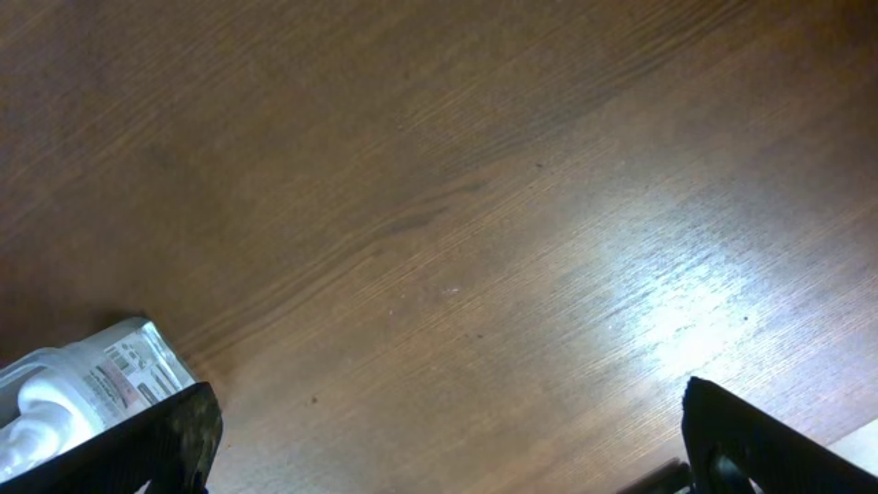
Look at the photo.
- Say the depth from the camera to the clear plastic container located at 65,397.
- Approximately 26.4 cm
